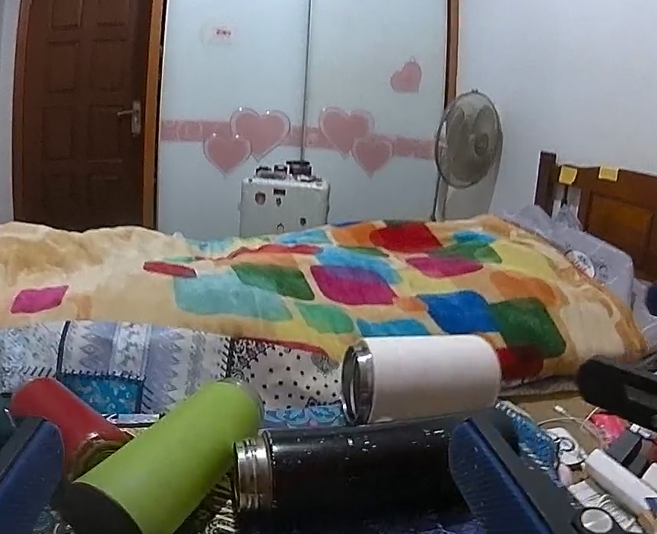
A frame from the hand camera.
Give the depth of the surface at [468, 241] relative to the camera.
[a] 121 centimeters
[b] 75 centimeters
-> a
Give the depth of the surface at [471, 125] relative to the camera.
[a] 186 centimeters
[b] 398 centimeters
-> a
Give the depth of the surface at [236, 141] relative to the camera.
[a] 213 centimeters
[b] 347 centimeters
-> a
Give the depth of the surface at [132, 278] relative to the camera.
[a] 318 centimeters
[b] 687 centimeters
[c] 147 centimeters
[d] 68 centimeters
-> d
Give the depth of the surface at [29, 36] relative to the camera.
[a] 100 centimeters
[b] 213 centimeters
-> b
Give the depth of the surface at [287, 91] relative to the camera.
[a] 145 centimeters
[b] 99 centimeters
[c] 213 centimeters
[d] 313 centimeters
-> c
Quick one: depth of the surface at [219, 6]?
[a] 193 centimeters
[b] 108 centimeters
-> a
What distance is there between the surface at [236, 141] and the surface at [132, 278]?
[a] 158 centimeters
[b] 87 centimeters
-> a
